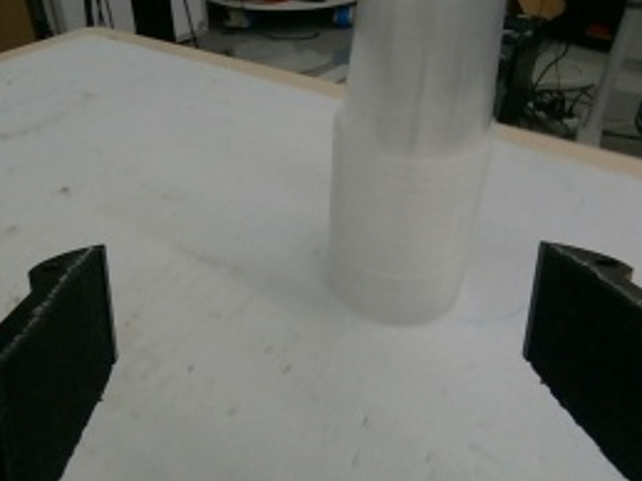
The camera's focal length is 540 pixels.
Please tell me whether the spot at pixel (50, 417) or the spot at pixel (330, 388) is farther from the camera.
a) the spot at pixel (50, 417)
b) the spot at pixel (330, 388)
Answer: b) the spot at pixel (330, 388)
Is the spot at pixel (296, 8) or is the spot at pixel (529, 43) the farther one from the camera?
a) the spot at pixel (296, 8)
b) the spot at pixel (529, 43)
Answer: a) the spot at pixel (296, 8)
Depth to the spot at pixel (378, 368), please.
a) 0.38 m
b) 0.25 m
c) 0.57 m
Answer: b) 0.25 m
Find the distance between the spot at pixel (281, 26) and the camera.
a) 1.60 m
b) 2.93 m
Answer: b) 2.93 m
